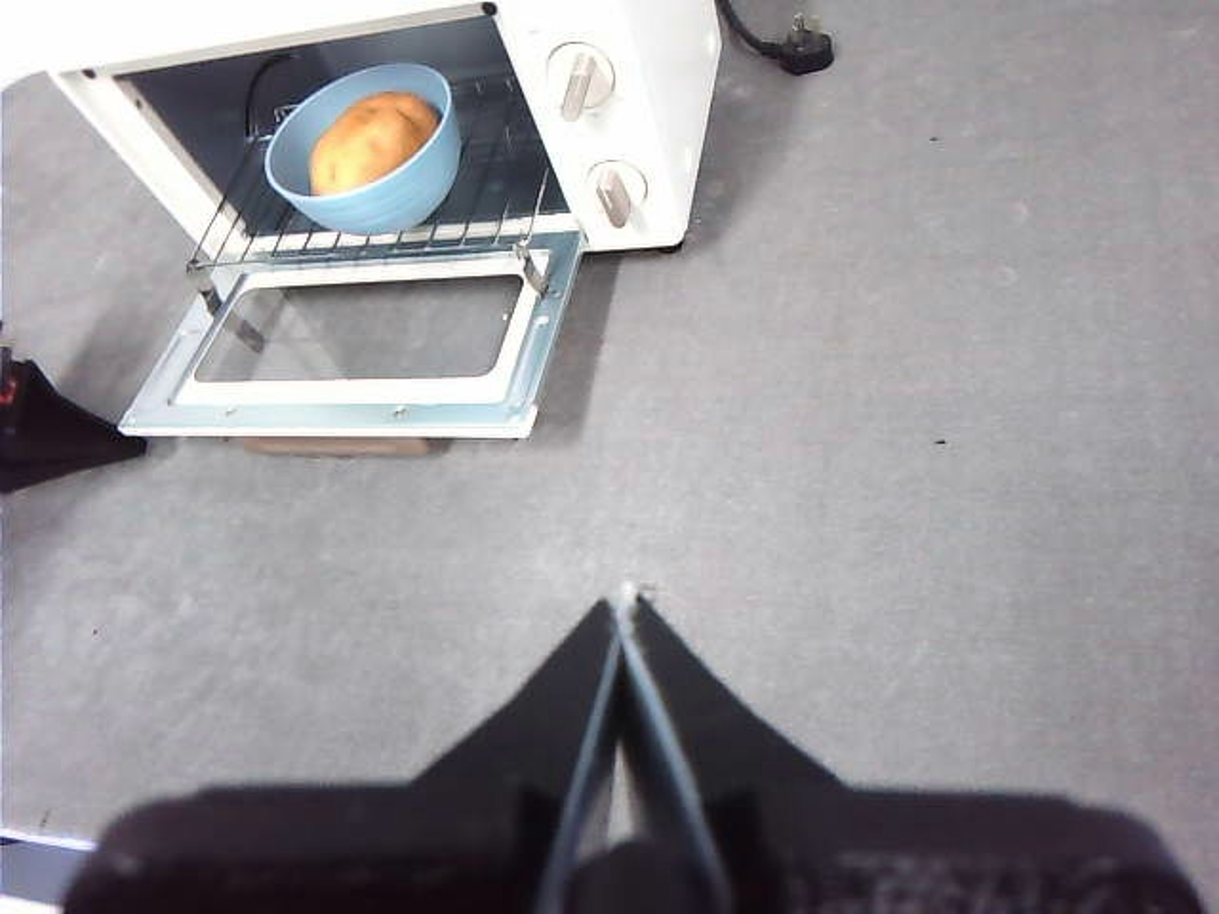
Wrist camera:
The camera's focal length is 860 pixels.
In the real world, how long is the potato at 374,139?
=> About 0.082 m
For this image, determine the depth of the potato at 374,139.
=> About 0.503 m
